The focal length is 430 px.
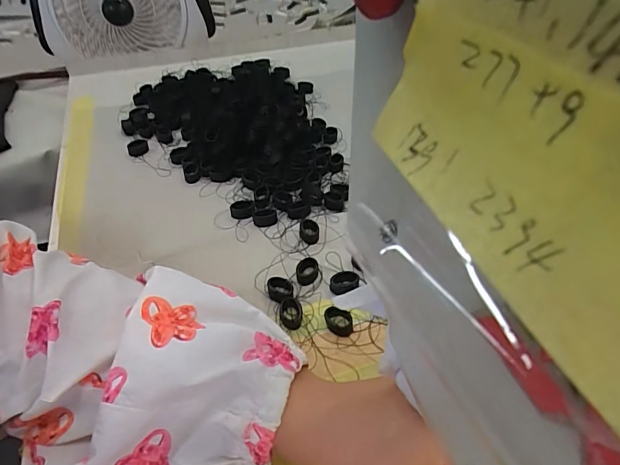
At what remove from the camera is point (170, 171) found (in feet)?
1.373

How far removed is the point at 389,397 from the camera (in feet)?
0.654

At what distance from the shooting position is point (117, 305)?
225 mm

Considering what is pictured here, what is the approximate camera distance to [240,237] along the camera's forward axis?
349mm

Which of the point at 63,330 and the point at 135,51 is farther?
the point at 135,51

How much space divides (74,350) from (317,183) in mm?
246

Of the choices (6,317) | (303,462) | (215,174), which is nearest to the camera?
(303,462)

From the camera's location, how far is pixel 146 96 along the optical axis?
0.515m

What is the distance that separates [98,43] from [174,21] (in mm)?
126

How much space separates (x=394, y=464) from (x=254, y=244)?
20.3 centimetres

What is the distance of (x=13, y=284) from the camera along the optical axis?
8.86 inches

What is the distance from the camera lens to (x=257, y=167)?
40.5 centimetres

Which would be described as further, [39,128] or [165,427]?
[39,128]

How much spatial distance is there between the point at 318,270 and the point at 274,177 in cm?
12.0

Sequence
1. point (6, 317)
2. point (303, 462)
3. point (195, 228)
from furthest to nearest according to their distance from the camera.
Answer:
point (195, 228) → point (6, 317) → point (303, 462)

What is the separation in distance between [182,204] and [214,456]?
24.4 cm

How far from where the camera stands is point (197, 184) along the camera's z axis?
1.328ft

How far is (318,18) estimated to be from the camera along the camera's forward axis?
1058mm

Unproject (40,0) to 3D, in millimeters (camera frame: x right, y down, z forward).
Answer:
(-354, -303, 562)

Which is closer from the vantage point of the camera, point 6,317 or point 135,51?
point 6,317

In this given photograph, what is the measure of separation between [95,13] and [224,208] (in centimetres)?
42.0

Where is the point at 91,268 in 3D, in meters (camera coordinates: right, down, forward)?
(-0.122, 0.020, 0.240)

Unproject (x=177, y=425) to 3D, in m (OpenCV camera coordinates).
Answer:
(-0.063, 0.091, 0.202)
